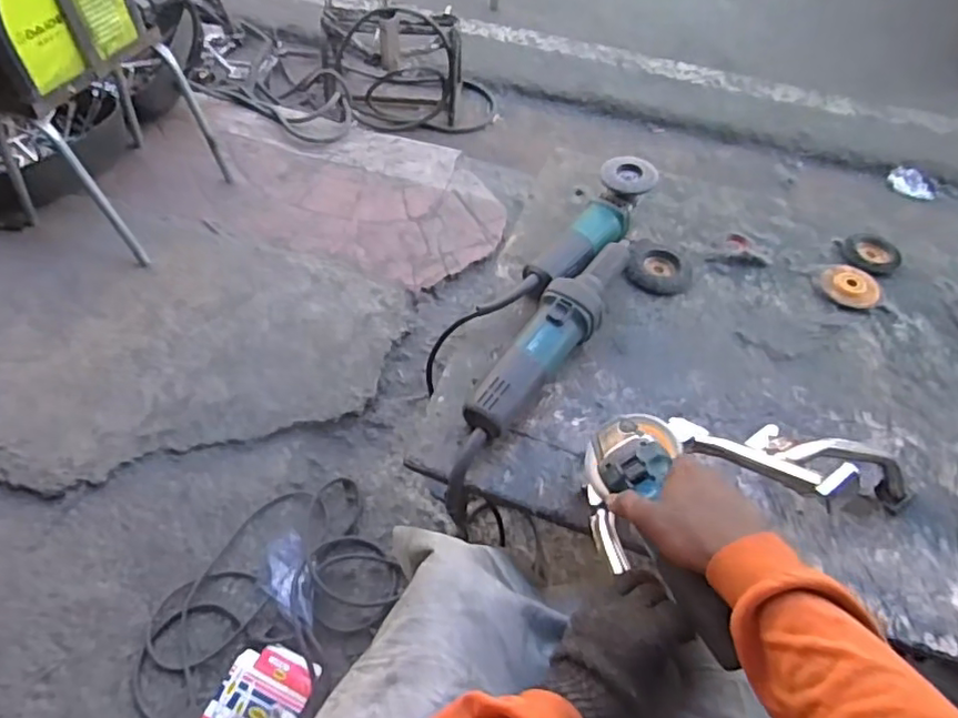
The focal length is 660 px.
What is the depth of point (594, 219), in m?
0.915
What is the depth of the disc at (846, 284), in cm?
95.8
